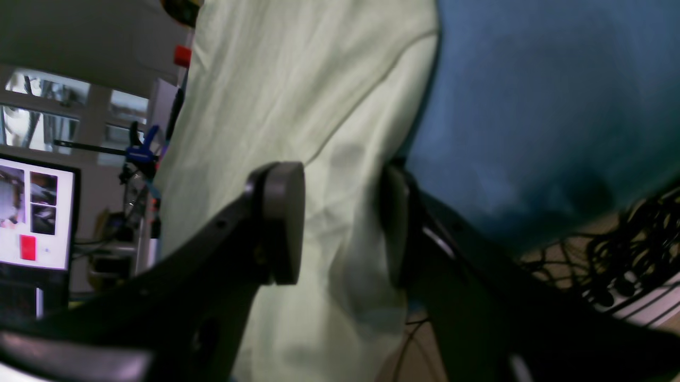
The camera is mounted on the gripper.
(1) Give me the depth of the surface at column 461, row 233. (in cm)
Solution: 7.2
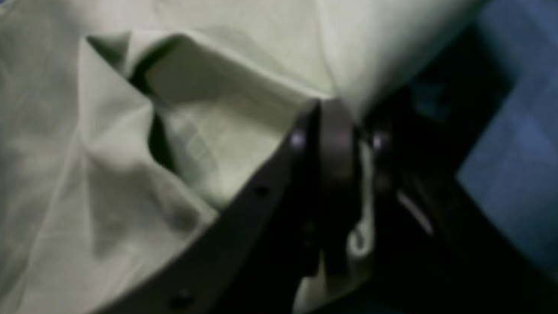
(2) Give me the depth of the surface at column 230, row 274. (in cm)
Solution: 6.4
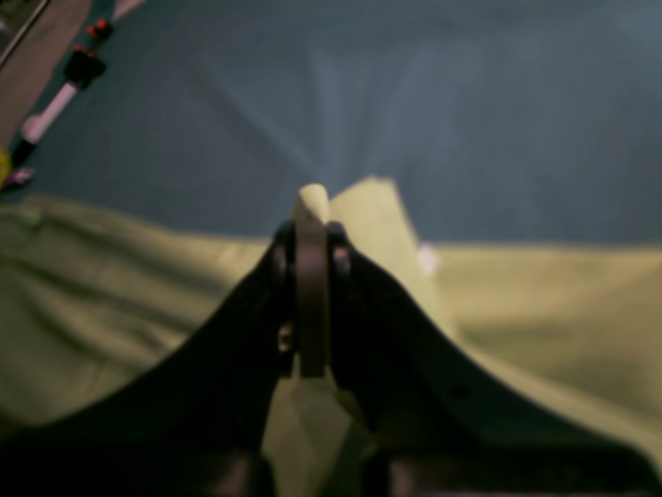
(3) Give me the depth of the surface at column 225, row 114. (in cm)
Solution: 32.4
